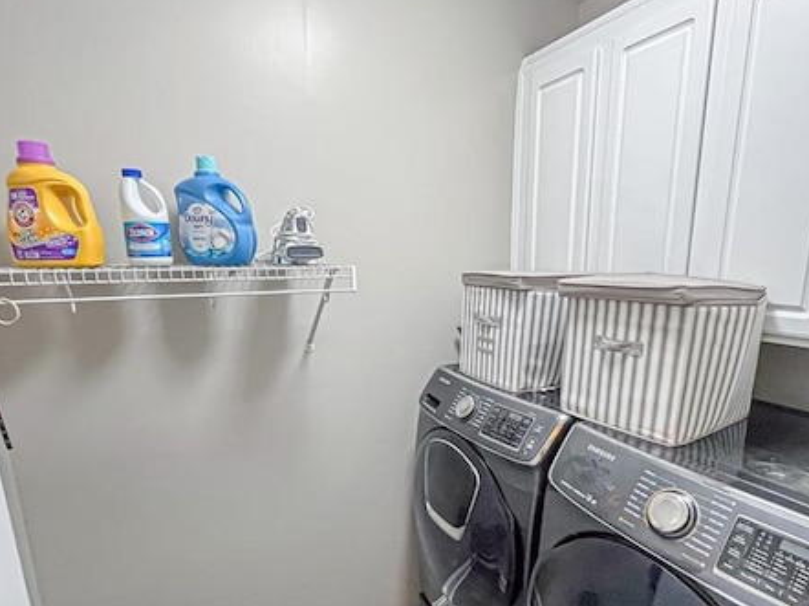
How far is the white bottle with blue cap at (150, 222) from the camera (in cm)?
105.4
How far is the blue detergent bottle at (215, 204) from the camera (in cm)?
111.2
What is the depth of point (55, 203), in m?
0.961
